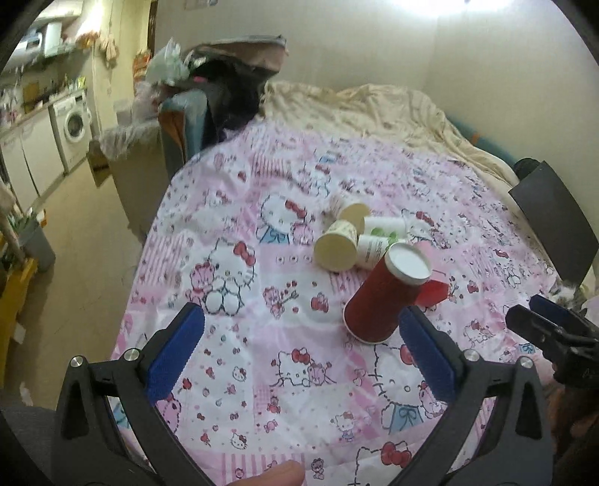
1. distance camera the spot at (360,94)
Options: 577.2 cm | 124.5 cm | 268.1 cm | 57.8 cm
124.5 cm
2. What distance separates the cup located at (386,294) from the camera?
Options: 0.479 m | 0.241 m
0.241 m
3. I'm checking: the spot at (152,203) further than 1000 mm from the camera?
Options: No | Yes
No
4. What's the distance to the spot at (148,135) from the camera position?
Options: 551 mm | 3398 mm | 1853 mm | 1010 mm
551 mm
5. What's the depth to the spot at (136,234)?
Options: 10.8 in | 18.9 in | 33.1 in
33.1 in
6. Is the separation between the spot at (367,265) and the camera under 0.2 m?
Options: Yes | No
No
